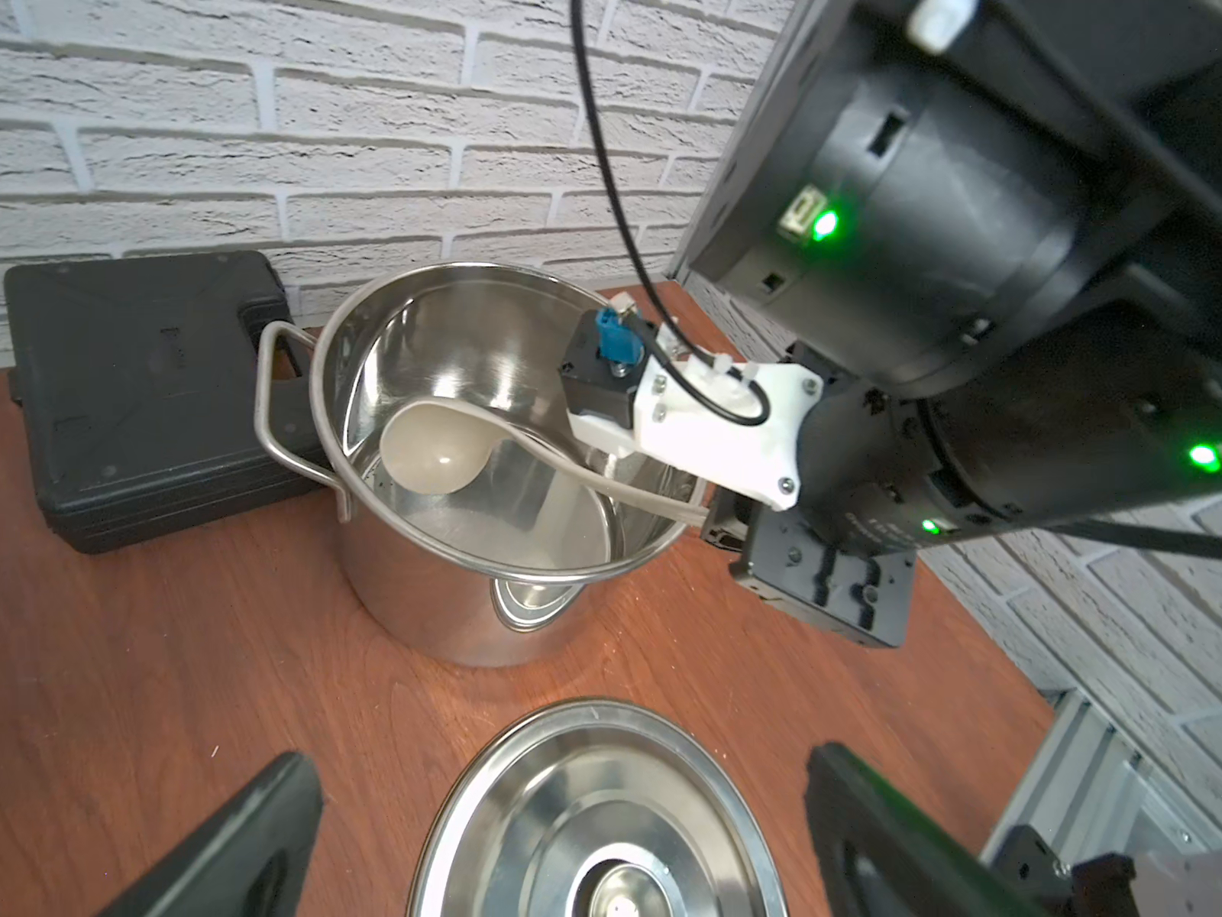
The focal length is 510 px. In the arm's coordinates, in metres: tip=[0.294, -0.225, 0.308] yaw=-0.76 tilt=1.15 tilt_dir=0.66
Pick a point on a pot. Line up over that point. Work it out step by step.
Pot: pixel (480, 620)
Going straight down, the gripper lands at: (416, 858)
Offset right in the image ≈ 0.012 m
Offset up in the image ≈ 0.111 m
Image right, in the arm's axes = (cos(yaw), sin(yaw)) = (cos(-0.76), sin(-0.76)) = (0.725, -0.689)
Image up, in the arm's axes = (-sin(yaw), cos(yaw)) = (0.689, 0.725)
Move = offset right × image right + offset up × image up = 0.012 × (0.725, -0.689) + 0.111 × (0.689, 0.725) = (0.085, 0.072) m
Goal = tip + move = (0.294, -0.225) + (0.085, 0.072) = (0.379, -0.153) m
Distance to move = √(0.085² + 0.072²) = 0.111 m
Already lined up (within 0.02 m)? 0.111 ≥ 0.02, so no
